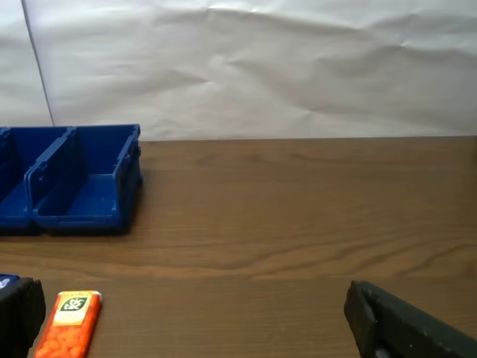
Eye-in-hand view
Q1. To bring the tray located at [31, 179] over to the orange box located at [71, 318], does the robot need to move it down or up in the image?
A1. down

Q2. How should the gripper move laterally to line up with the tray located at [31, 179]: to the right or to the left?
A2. left

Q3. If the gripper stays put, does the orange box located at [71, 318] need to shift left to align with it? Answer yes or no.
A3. no

